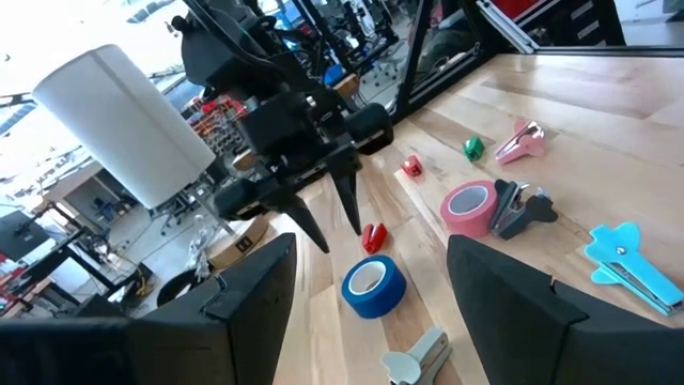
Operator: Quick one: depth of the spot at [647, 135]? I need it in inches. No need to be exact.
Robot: around 12in
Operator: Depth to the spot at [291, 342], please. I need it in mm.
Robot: around 381mm
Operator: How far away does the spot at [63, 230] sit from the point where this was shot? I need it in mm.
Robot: around 3639mm
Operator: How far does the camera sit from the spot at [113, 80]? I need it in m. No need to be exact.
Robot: around 0.54m
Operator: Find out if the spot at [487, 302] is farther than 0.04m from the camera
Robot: yes
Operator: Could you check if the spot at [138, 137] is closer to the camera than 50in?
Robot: yes
